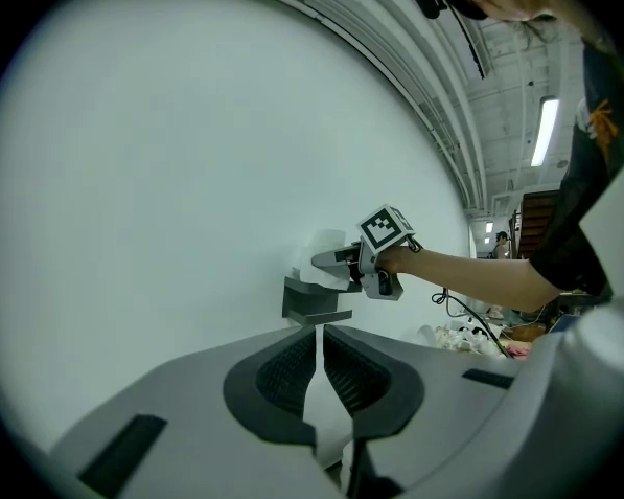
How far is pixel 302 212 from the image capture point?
1.292ft

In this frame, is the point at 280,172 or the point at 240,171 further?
the point at 280,172

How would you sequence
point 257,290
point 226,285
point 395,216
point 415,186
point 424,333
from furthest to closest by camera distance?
point 415,186 > point 424,333 > point 257,290 > point 226,285 > point 395,216

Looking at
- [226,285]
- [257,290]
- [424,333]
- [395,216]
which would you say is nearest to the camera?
[395,216]

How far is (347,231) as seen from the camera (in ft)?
1.578

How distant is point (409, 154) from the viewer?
823 mm

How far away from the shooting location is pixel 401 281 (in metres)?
0.656

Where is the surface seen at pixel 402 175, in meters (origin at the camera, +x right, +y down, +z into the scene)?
(0.493, -0.404, 0.734)

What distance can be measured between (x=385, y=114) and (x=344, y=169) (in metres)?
0.662

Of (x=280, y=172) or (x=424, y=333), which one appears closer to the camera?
(x=280, y=172)

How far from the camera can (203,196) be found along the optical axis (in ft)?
0.873

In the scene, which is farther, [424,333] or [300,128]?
[424,333]

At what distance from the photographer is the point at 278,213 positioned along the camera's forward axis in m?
0.358

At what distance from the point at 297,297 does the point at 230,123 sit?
17.35 inches

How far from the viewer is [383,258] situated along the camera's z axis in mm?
260

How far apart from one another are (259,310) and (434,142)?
223.6cm

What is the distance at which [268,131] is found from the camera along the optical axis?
338 millimetres

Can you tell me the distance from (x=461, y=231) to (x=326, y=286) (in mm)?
2765

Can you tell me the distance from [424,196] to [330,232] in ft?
3.256

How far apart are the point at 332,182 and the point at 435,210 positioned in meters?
1.090

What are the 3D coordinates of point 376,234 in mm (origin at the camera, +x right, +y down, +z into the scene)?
(102, -23, 237)

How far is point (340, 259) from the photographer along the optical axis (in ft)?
0.932

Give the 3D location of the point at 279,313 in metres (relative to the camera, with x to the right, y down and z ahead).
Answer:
(-0.076, 0.149, 0.352)
